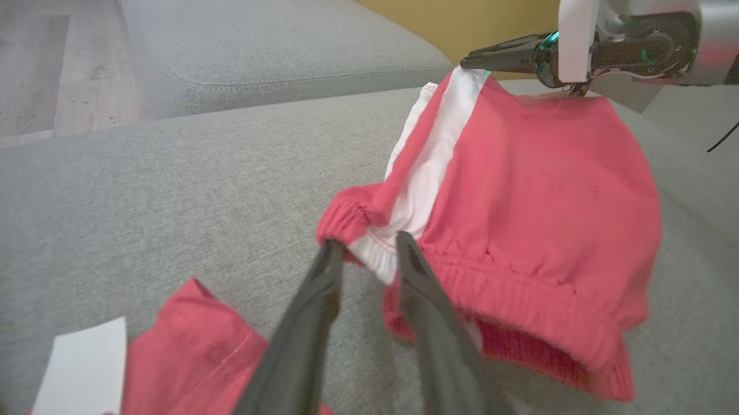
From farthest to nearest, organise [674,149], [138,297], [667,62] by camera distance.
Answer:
[674,149], [667,62], [138,297]

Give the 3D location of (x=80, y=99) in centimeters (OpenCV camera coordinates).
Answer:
(-91.4, -38.3, 83.9)

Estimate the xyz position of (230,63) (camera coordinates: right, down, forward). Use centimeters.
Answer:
(-18.9, -21.3, 37.6)

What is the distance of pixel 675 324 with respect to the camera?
0.494 ft

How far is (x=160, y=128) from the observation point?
0.665ft

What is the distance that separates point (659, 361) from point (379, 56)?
0.522 meters

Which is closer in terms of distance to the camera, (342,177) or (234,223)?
(234,223)

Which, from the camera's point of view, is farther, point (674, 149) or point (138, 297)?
point (674, 149)

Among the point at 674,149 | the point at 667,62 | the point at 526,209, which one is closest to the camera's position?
the point at 526,209

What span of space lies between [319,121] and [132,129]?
0.136 m

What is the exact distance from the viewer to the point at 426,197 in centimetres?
13.3

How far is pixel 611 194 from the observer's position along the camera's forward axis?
0.153 metres

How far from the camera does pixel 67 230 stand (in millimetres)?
131

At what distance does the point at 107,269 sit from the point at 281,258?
2.97 inches

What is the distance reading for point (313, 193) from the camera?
17.2 cm

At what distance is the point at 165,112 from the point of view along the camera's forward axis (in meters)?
0.380

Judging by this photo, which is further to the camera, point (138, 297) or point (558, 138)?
point (558, 138)

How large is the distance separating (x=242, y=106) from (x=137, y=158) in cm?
23.3

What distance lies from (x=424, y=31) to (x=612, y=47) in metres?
0.595

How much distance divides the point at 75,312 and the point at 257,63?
38.2 centimetres

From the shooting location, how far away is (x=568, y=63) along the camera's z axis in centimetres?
20.9

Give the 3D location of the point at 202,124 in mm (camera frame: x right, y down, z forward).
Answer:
(-128, -74, 213)

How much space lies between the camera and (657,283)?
167mm
